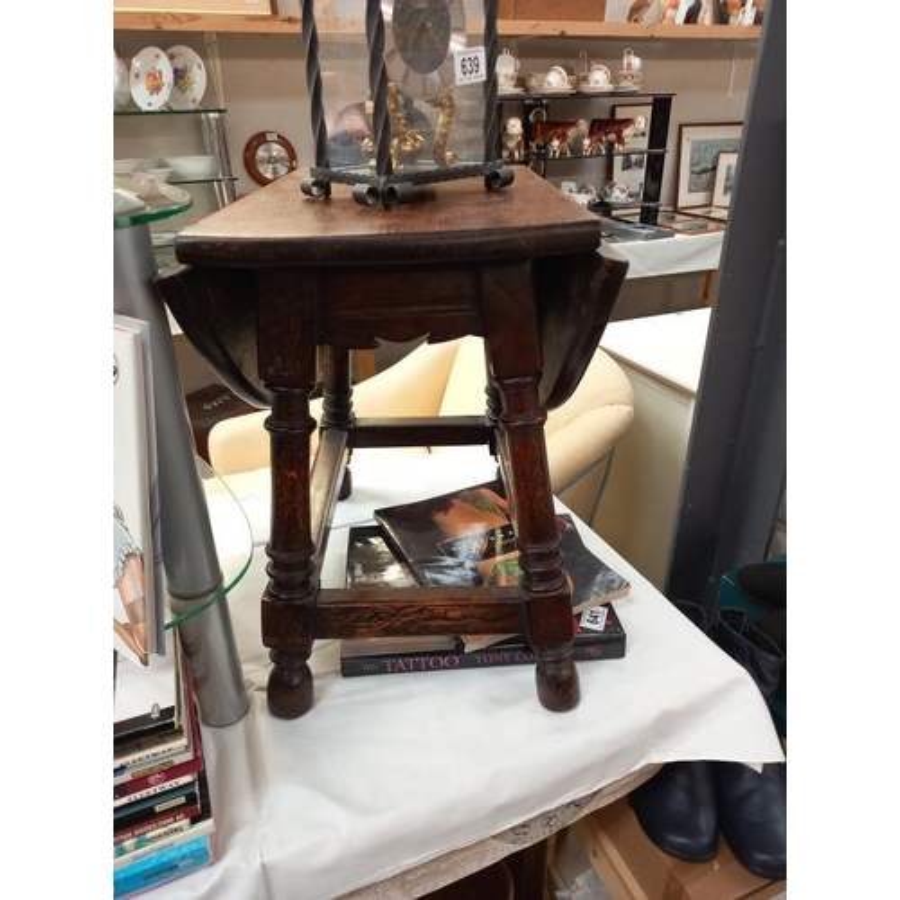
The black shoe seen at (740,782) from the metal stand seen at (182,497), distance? Roughly 0.687 meters.
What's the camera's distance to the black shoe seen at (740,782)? Close to 1.037 meters.
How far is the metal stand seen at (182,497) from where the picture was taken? That's 0.776 meters.
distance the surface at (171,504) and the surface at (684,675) About 0.517 meters, straight-line.
